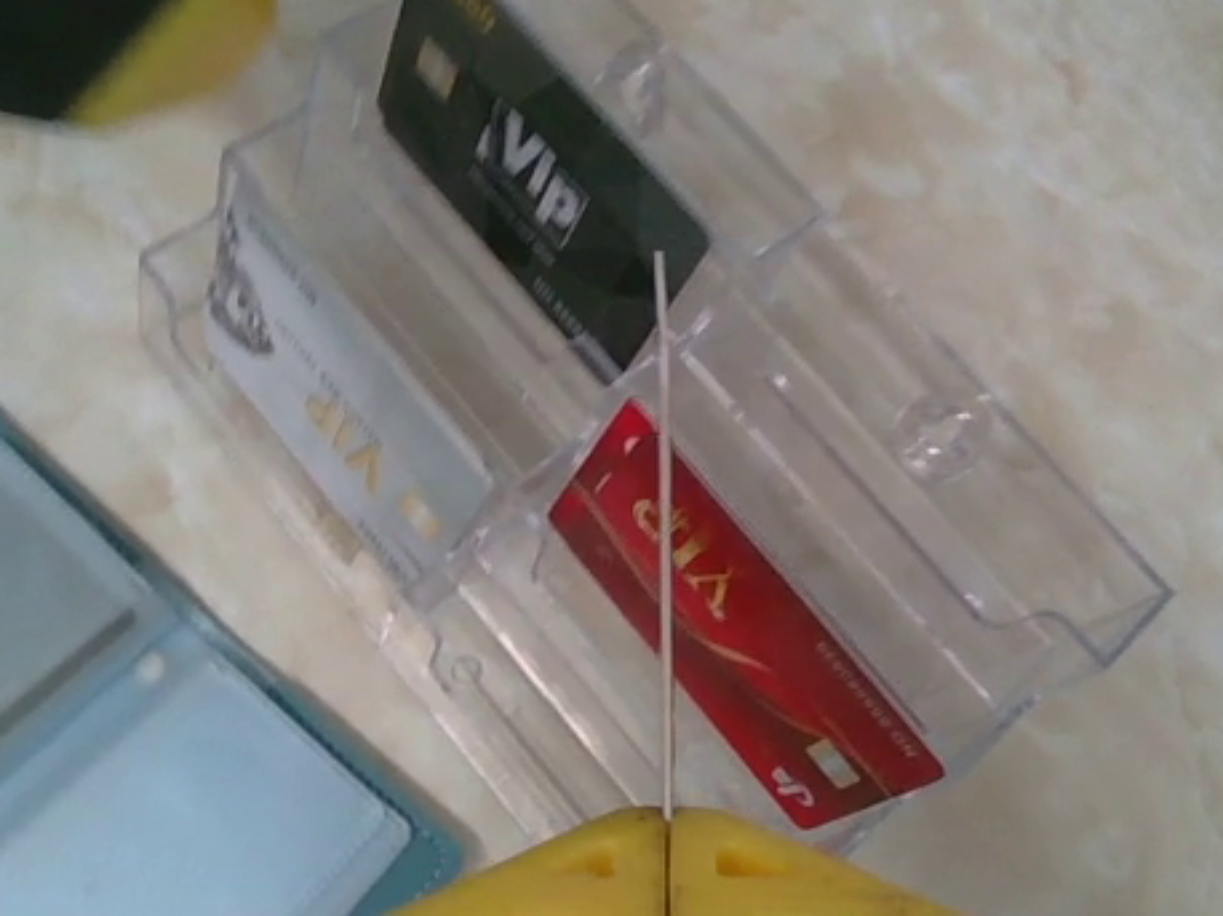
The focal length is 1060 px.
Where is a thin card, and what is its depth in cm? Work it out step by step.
Location: (372, 441)
Edges: (216, 257), (455, 538)
Apparent span = √((455 − 216)² + (538 − 257)²) = 369 px
Real span ≈ 8.7 cm
Distance = focal length × real span / apparent span = 1060 × 8.7 / 369 = 25.0 cm
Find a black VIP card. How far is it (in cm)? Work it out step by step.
Location: (519, 150)
Edges: (401, 16), (653, 302)
Apparent span = √((653 − 401)² + (302 − 16)²) = 381 px
Real span ≈ 8.3 cm
Distance = focal length × real span / apparent span = 1060 × 8.3 / 381 = 23.1 cm
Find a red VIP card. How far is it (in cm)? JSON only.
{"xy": [791, 698], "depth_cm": 21.4}
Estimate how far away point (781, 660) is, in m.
0.21
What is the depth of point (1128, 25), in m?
0.42
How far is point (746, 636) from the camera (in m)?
0.21
